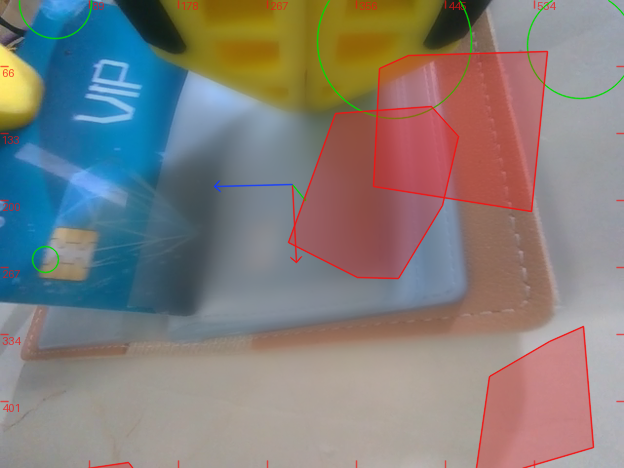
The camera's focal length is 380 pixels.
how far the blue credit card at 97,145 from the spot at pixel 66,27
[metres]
around 0.034 m
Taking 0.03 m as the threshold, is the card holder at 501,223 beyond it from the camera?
yes
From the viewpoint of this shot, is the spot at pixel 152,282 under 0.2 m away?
yes
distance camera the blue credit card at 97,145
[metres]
around 0.093 m
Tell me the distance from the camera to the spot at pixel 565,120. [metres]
around 0.068 m
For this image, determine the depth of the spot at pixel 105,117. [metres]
around 0.096 m
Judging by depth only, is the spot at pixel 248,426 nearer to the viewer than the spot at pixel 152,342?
yes
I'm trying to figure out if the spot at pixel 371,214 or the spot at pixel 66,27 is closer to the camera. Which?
the spot at pixel 371,214
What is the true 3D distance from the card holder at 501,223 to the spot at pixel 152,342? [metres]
around 0.088 m
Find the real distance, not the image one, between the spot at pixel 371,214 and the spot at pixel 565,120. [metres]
around 0.039 m
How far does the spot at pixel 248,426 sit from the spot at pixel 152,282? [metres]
around 0.038 m
